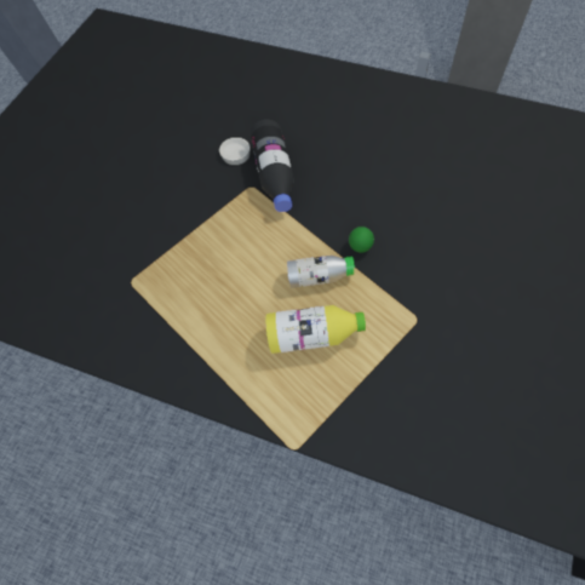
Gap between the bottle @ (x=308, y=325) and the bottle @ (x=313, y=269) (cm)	5.0 cm
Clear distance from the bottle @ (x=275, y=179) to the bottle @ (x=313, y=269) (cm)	10.9 cm
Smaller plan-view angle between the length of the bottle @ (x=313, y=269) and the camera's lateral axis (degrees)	6°
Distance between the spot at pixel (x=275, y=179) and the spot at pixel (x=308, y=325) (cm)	28.3 cm
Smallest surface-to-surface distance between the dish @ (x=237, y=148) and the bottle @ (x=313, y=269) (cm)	26.0 cm
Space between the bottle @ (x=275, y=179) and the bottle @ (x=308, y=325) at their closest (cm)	20.3 cm
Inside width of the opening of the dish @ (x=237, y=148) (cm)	5.4 cm
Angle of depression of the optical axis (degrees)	62°
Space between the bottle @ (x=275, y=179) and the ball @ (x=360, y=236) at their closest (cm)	11.6 cm
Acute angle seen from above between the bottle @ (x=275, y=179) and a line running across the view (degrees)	79°
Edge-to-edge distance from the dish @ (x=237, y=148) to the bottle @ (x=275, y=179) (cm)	1.2 cm
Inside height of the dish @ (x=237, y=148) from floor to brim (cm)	1.0 cm
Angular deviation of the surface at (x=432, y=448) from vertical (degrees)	90°
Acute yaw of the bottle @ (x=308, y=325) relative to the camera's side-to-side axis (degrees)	5°
